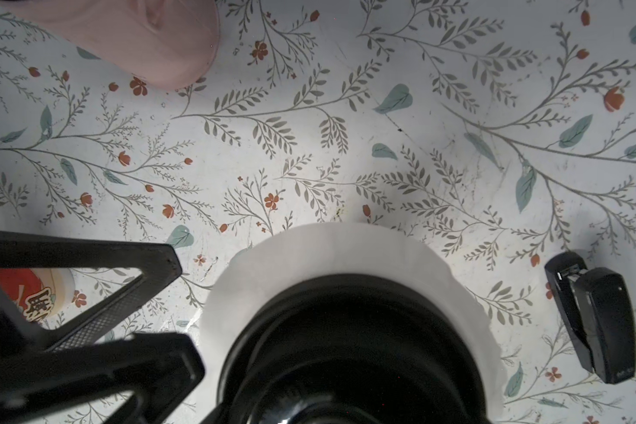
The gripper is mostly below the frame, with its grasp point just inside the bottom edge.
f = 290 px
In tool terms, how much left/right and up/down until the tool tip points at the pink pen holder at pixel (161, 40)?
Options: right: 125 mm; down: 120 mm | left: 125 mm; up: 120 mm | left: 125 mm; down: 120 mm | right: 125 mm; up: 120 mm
left: 125 mm; up: 120 mm
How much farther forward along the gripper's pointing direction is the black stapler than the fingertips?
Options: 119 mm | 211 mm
119 mm
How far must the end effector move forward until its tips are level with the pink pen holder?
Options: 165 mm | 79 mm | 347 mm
165 mm
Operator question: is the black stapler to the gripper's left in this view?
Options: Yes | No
No
